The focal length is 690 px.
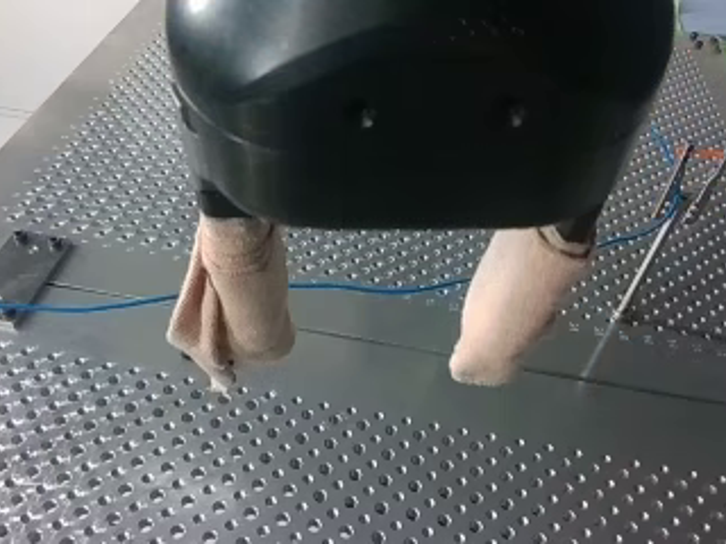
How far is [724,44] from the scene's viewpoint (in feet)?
3.396

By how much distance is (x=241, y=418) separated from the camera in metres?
0.471

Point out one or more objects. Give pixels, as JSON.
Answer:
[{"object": "cable", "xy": [364, 289]}]

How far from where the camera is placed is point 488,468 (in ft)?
1.526

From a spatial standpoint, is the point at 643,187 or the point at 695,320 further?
the point at 643,187

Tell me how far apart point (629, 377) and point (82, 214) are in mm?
480

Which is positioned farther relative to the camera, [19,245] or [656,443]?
[19,245]

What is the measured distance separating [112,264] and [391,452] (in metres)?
0.281

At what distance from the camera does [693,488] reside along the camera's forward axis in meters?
0.473

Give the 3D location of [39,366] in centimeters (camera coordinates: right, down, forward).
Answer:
(-23.1, 6.7, 48.6)

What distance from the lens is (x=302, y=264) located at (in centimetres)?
59.4

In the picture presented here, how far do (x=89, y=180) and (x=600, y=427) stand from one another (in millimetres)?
494

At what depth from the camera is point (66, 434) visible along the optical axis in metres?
0.449

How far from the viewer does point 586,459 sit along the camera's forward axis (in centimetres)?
48.0

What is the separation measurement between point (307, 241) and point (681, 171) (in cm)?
30.2

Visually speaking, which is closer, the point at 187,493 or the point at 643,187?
the point at 187,493

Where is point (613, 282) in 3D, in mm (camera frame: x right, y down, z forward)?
(222, 9, 621)

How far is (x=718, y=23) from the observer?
3.476 ft
